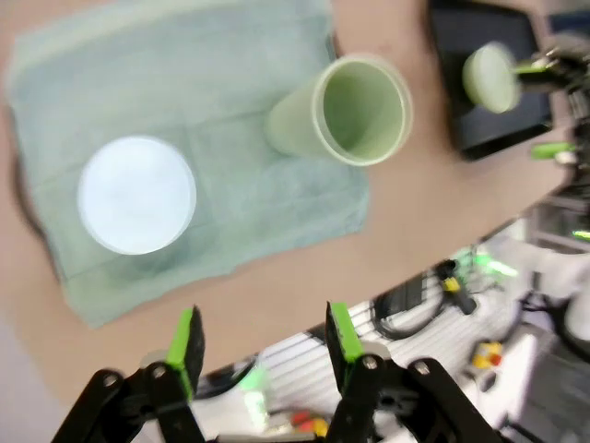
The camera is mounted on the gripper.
1. Quick sanity check: the point at 417,210 more than 100 cm out from the camera?
no
2. How far does the point at 344,33 lie from the point of view of this shot? Roughly is fine. Reply in plain English.
Looking through the camera, the point at 344,33 is about 40 cm away.
3. Please determine whether the point at 199,208 is closer to the camera than the point at 180,411.
no
4. What's the range from the camera to the point at 163,404? Roughly is fine. Reply in plain English.
The point at 163,404 sits 9 cm from the camera.
5. Please tell me the depth of the point at 161,142 as seen from the camera. Roughly is fine. Reply in plain English.
The depth of the point at 161,142 is 35 cm.
6. How long would a straight line from the point at 199,208 to the point at 163,404 be? Roughly is fine. Reply in plain English.
The distance from the point at 199,208 to the point at 163,404 is 31 cm.
